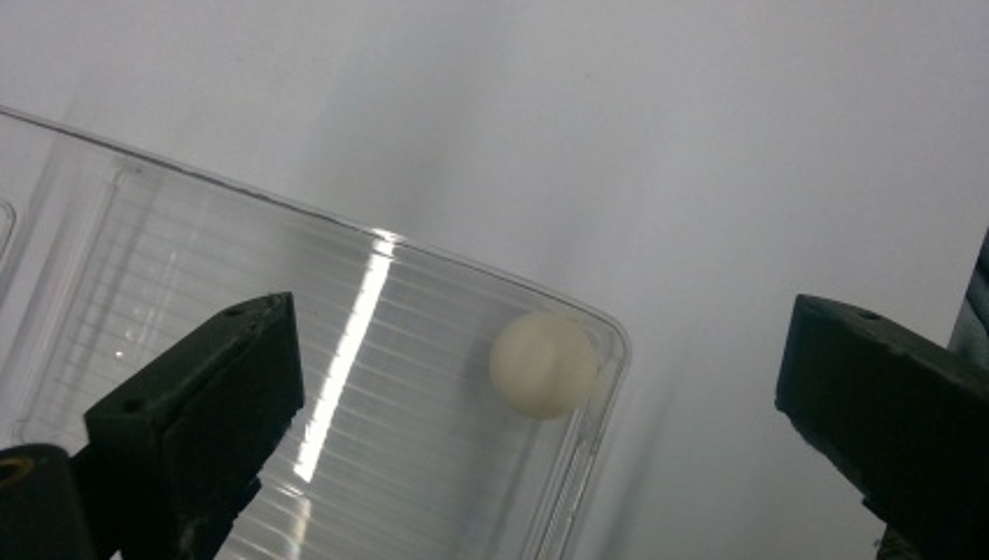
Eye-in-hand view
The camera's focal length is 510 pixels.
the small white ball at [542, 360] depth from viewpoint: 22.0 centimetres
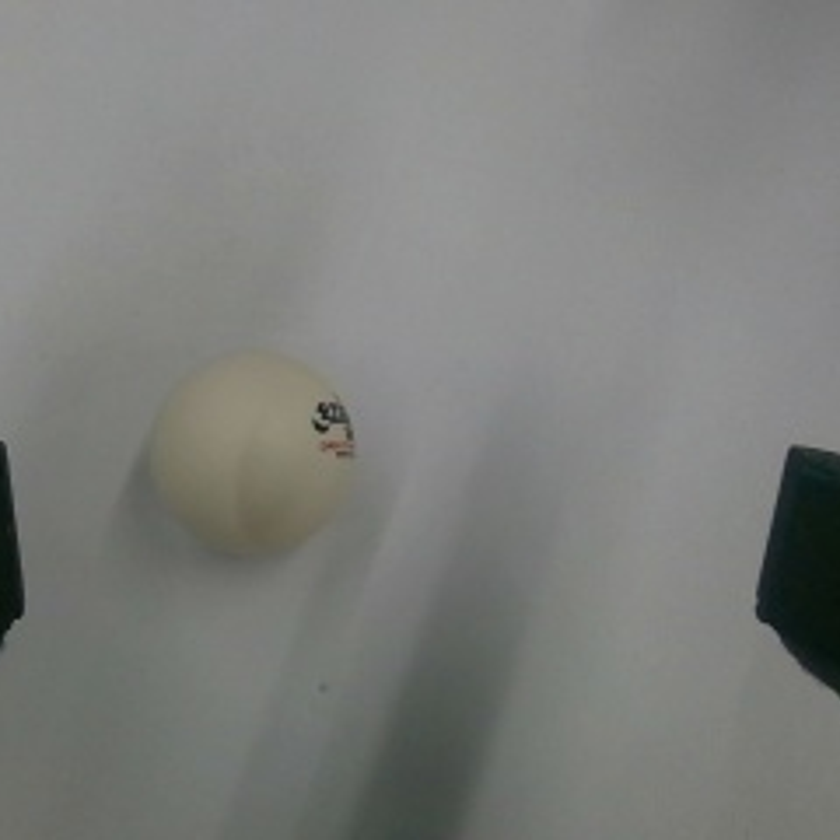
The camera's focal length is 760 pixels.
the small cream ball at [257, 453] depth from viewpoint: 14.0 centimetres
